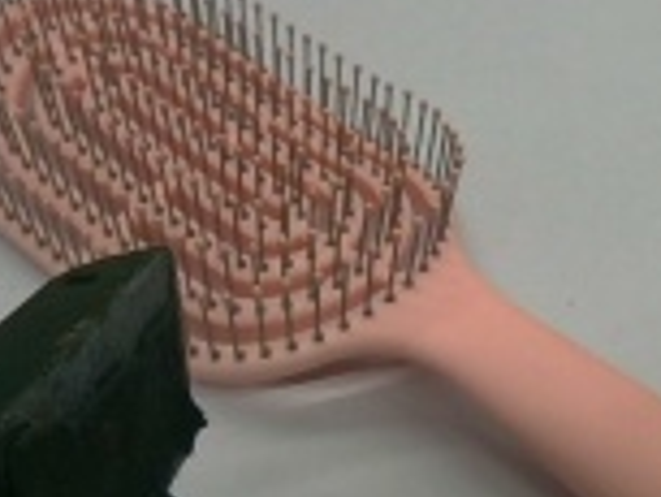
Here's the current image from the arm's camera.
Does the surface at (585, 196) lie beyond 10 inches of the camera? Return a boolean.
Answer: False
Of the two, the surface at (36, 105) and the surface at (339, 300), which is closest to the camera? Answer in a sentence.
Answer: The surface at (339, 300) is the nearer one.
How far off is the surface at (36, 105) from the surface at (360, 114)? Tell me briefly.
Answer: 2.8 inches or so.
In this picture, how far from the camera is the surface at (373, 140)? Tell me briefly.
Answer: About 8.6 inches from the camera.
does the surface at (360, 114) sit closer to the lens than the surface at (615, 287) does
Return a boolean.
Answer: False
What is the Euclidean distance between the surface at (343, 62) and the surface at (585, 196)? Tell me briefly.
Answer: ~2.7 inches
How far is the surface at (343, 62) from where the picture was taken? Tell me briefly.
Answer: 9.4 inches, roughly.
